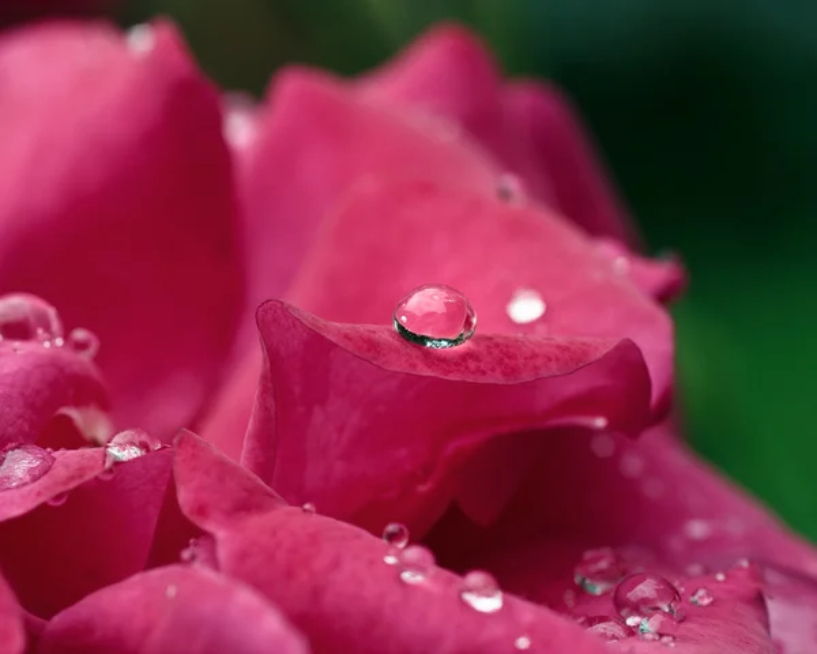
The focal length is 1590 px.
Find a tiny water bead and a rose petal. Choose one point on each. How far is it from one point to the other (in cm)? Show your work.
Tiny water bead: at (435, 316), depth: about 8.4 cm
Rose petal: at (415, 408), depth: about 8.5 cm
Difference across the image: about 0.5 cm
Depth difference = 8.5 - 8.4 = 0.1 cm
Distance = sqrt(difference across the image^2 + depth difference^2) = sqrt(0.5^2 + 0.1^2) = 0.5 cm
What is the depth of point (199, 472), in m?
0.075
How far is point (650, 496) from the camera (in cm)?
11.0
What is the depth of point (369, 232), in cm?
10.5
